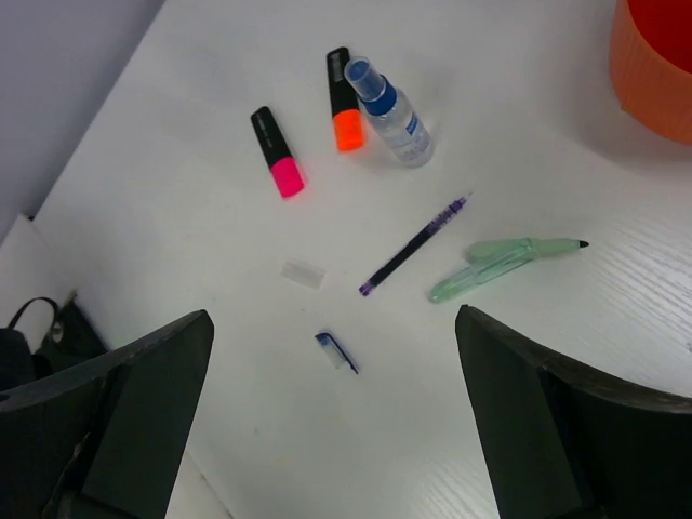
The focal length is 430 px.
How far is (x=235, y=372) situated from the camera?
1.334 ft

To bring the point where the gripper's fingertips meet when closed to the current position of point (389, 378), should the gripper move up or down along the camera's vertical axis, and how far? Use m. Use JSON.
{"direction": "down", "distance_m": 0.074}

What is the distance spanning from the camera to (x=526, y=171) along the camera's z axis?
32.5 cm

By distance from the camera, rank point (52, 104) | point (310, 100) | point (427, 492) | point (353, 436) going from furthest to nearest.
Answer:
point (52, 104)
point (310, 100)
point (353, 436)
point (427, 492)

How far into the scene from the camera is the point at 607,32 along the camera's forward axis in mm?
317

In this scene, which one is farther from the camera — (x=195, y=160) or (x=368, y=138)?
(x=195, y=160)

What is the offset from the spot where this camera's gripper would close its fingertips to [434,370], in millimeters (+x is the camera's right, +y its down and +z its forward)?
(72, 64, 181)

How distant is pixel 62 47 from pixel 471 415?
0.615 meters

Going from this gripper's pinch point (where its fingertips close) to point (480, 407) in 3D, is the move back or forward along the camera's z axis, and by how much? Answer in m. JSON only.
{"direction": "back", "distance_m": 0.024}

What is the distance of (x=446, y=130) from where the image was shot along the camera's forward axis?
0.357 metres

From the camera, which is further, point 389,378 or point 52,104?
point 52,104

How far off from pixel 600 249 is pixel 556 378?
0.253 meters

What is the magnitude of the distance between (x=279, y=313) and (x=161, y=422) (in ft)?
0.940

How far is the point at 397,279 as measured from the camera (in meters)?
0.354

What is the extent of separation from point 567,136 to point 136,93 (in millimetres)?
498

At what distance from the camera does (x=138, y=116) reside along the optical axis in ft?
1.731

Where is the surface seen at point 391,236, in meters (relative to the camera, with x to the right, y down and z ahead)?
(0.037, -0.022, 0.362)

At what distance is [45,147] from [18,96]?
0.073 metres

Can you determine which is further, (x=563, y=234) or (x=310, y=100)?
(x=310, y=100)

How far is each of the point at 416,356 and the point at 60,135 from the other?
56.4cm

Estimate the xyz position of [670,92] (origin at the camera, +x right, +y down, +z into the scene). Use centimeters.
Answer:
(18.2, -9.6, 23.8)

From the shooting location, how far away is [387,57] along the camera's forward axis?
392mm

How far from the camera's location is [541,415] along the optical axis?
0.085 m

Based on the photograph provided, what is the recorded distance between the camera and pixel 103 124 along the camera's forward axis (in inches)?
21.92

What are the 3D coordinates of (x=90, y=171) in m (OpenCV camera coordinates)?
(-0.336, -0.119, 0.552)

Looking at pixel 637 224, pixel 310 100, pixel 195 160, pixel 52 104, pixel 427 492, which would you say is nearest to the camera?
pixel 637 224

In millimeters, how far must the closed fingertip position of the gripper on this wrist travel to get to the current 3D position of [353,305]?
219
